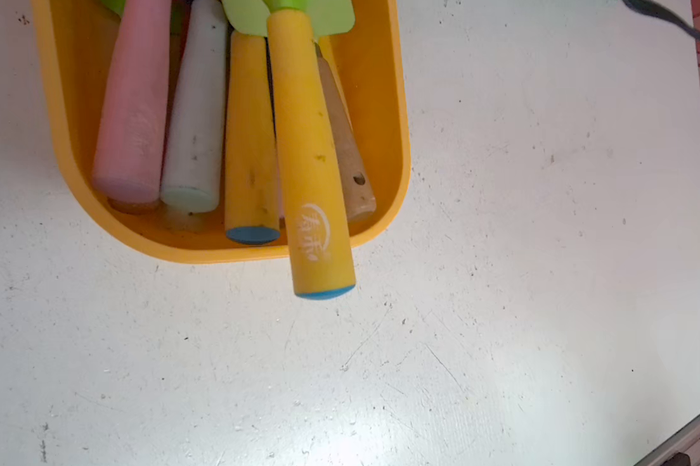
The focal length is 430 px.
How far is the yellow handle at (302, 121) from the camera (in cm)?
15.7
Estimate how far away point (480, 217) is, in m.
0.36
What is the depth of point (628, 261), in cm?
46.9
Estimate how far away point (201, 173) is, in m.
0.19
